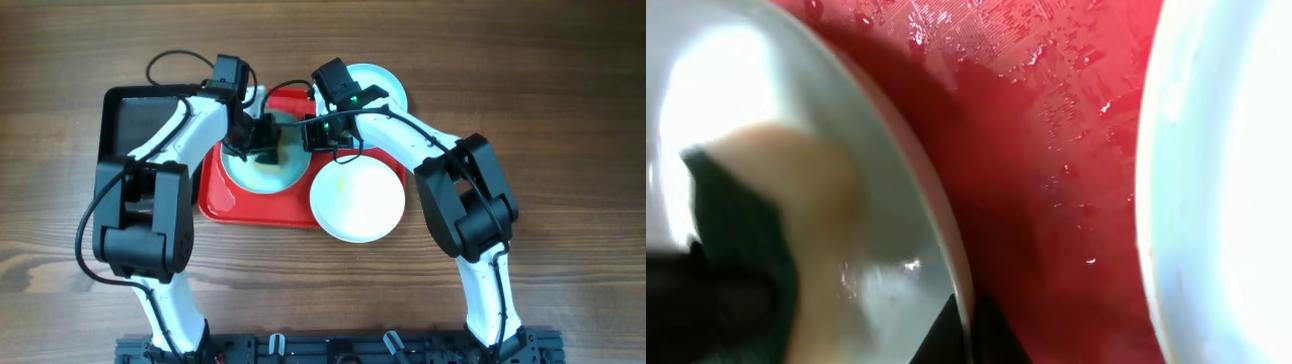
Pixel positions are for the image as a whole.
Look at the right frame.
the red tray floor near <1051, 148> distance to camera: 7.9 cm
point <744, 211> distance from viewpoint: 9.5 cm
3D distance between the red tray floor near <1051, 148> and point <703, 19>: 11.5 cm
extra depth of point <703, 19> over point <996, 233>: 2.0 cm
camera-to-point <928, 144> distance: 9.4 cm
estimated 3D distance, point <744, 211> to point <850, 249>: 3.0 cm
